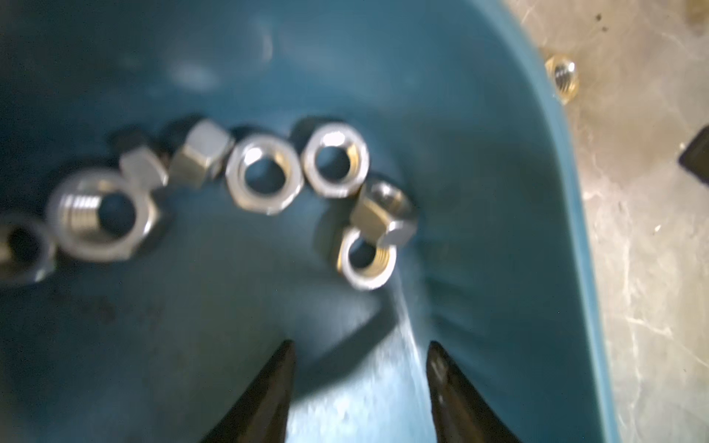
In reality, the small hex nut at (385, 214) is 2.4 cm wide.
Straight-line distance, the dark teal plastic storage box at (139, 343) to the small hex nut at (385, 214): 9.1 cm.
